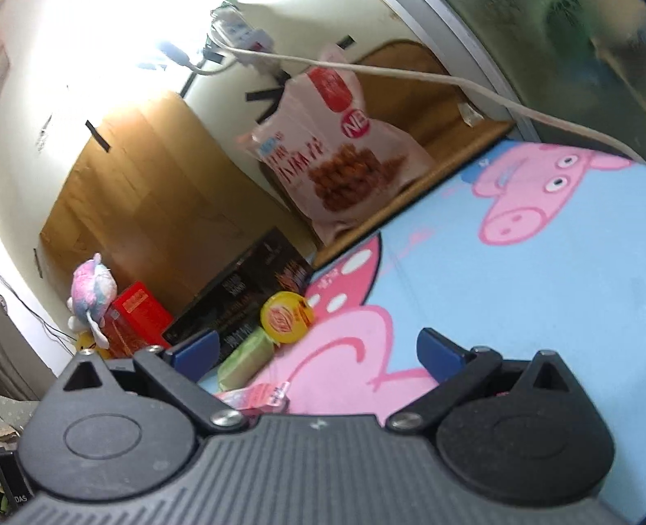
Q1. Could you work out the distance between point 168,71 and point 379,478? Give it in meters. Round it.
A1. 0.66

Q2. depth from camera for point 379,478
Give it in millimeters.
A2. 42

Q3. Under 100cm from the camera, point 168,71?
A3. yes

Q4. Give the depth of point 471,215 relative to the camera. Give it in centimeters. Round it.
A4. 23

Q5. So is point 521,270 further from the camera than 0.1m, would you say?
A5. yes

